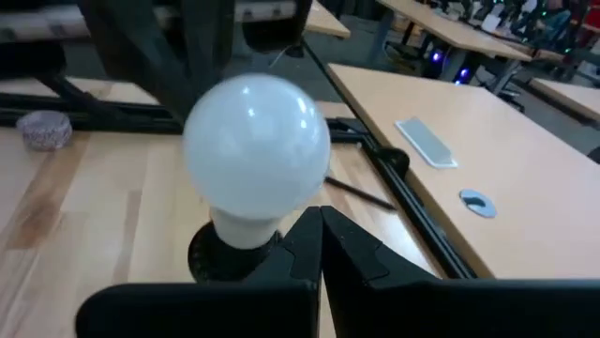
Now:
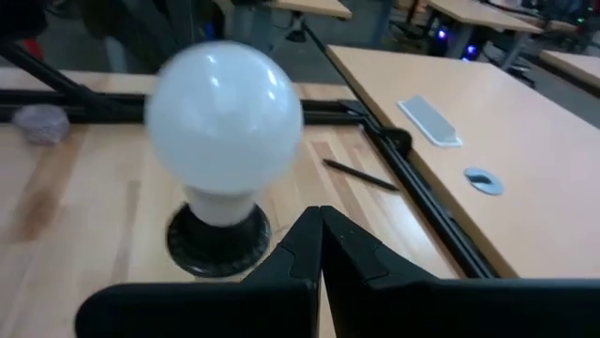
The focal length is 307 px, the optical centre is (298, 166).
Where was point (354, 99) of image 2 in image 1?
[353, 117]
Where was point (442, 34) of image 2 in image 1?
[436, 57]
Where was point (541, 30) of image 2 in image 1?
[530, 58]
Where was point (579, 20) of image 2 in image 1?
[566, 50]
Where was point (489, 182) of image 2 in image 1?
[484, 205]
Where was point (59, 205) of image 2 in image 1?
[59, 212]
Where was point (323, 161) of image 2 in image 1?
[325, 178]
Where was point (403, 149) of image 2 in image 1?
[400, 169]
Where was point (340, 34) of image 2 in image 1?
[338, 52]
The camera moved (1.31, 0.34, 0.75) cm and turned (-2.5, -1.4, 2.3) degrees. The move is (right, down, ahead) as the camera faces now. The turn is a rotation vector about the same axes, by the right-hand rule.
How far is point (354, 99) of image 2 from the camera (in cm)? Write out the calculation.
Same point in image 1: (353, 117)
Lens distortion: small
Corrected for the turn = (353, 117) rotated by (2.5, 1.4, -2.3) degrees = (359, 101)
Shift in x = 359 - 354 = 5 px, too small to triangulate
Depth by eye ≈ 73.9 cm
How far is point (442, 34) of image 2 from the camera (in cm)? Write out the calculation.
Same point in image 1: (436, 57)
Lens distortion: small
Corrected for the turn = (436, 57) rotated by (2.5, 1.4, -2.3) degrees = (443, 35)
Shift in x = 443 - 442 = 1 px, too small to triangulate
Depth by eye ≈ 308.0 cm
